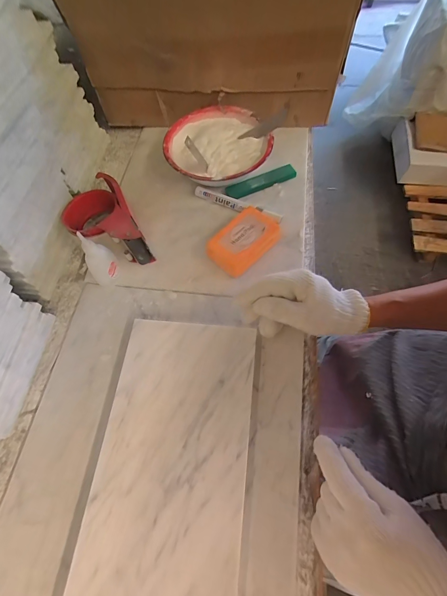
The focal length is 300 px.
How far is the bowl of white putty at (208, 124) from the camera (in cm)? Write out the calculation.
Edges: (162, 145), (273, 145)
Physical size ≈ 18.2 cm
Size in the image = 273 - 162 = 111 px
Distance = focal length * physical size / size in the image = 300 * 18.2 / 111 = 49.2 cm
